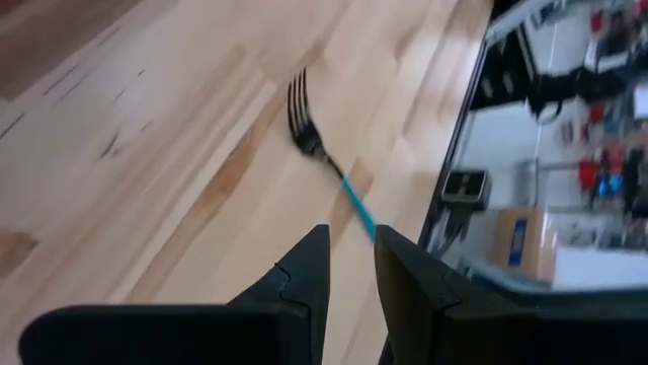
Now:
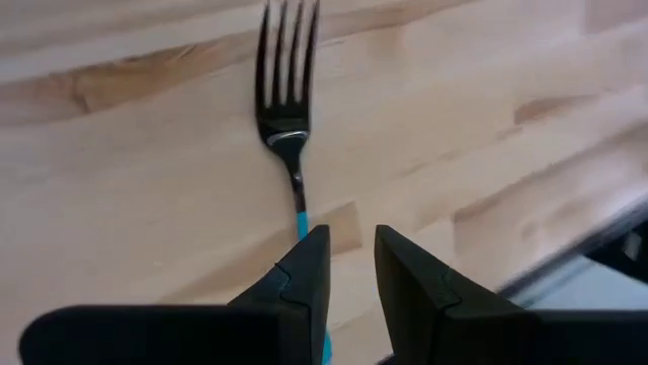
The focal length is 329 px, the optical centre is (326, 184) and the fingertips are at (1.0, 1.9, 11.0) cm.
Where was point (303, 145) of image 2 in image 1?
[322, 142]
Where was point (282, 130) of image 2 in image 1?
[310, 141]
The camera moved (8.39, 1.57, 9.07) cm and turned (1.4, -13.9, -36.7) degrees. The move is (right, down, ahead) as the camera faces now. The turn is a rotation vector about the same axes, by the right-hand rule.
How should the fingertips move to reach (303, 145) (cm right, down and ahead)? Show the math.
In image 1: (322, 142)
Lens distortion: small
Corrected for the turn = (322, 142) rotated by (-1.4, 13.9, 36.7) degrees = (422, 180)
Disparity in x = 422 - 303 = 119 px
Pixels from centre = 422 - 326 = 96 px
Depth = (focal length * move right - pixels from centre * move ahead) / disparity = (329 * 8.39 - 96 * 9.07) / 119 = (2760.31 - 870.72) / 119 = 1889.59 / 119 = 15.9 cm
Right of the camera = (x - centre x) * depth / focal length = (303 - 326) * 15.9 / 329 = -1.1 cm
Down from the camera = (y - centre y) * depth / focal length = (145 - 184) * 15.9 / 329 = -1.9 cm
Offset = (right, down, depth) - fingertips = (-1.1, -1.9, 15.9) - (1.0, 1.9, 11.0) = (-2.1, -3.8, 4.9) cm
Would closing now pinch that exact spot? no
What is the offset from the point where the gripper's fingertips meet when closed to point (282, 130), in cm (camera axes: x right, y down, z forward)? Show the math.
In image 1: (310, 141)
Lens distortion: small
Corrected for the turn = (310, 141) rotated by (-1.4, 13.9, 36.7) degrees = (412, 172)
Disparity in x = 412 - 282 = 130 px
Pixels from centre = 412 - 326 = 86 px
Depth = (focal length * move right - pixels from centre * move ahead) / disparity = (329 * 8.39 - 86 * 9.07) / 130 = (2760.31 - 780.02) / 130 = 1980.29 / 130 = 15.2 cm
Right of the camera = (x - centre x) * depth / focal length = (282 - 326) * 15.2 / 329 = -2.0 cm
Down from the camera = (y - centre y) * depth / focal length = (130 - 184) * 15.2 / 329 = -2.5 cm
Offset = (right, down, depth) - fingertips = (-2.0, -2.5, 15.2) - (1.0, 1.9, 11.0) = (-3.0, -4.4, 4.2) cm
Would closing now pinch that exact spot? no
